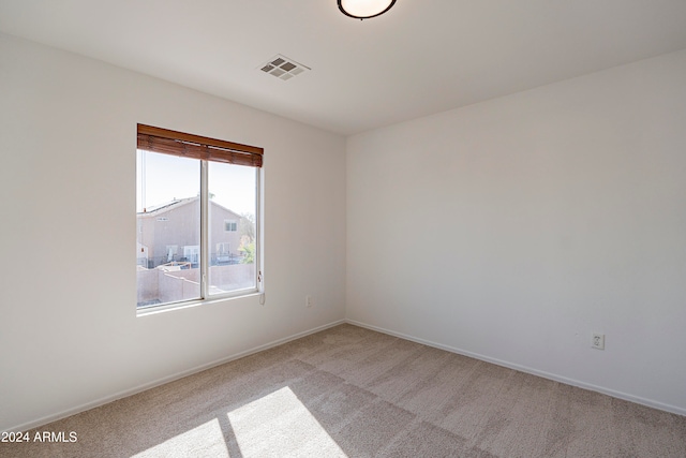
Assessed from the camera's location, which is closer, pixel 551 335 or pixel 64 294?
pixel 64 294

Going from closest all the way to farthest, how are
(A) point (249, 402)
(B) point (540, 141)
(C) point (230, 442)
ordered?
(C) point (230, 442) < (A) point (249, 402) < (B) point (540, 141)

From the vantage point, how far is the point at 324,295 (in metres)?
4.18

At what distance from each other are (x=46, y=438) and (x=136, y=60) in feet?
8.80

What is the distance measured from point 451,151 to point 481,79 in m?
0.85

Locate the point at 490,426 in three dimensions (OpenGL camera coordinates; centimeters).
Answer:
(101, -135, -214)

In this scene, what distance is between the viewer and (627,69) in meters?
2.49

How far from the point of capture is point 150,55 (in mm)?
2328

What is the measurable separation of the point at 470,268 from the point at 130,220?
3.21m

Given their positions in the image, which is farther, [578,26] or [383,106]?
[383,106]

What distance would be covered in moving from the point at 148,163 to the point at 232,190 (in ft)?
2.65

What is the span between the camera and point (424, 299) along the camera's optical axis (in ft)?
12.0

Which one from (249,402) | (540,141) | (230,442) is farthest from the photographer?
(540,141)

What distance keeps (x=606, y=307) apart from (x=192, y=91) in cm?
405

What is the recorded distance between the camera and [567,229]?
2.75 m

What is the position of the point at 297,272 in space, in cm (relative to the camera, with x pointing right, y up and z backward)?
(-56, -54, -384)

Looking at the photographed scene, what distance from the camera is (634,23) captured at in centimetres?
199

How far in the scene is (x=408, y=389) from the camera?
2.61 m

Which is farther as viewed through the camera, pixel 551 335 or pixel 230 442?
pixel 551 335

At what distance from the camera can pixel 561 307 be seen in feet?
9.09

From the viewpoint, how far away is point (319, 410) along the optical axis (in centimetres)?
233

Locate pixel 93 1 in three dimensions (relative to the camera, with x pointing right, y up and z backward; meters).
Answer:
(-1.42, 1.30, -1.79)

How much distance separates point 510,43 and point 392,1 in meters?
1.04
